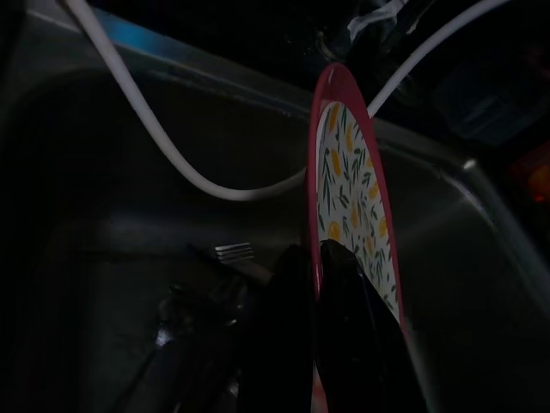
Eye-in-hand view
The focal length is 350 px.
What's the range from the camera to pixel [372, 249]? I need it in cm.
20.7cm
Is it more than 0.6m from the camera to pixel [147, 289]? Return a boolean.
False
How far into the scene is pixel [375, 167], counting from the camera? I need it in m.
0.222m
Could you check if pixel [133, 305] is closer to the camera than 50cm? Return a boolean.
True
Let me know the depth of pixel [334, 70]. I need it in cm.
15.7cm
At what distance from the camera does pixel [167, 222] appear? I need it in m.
0.373m
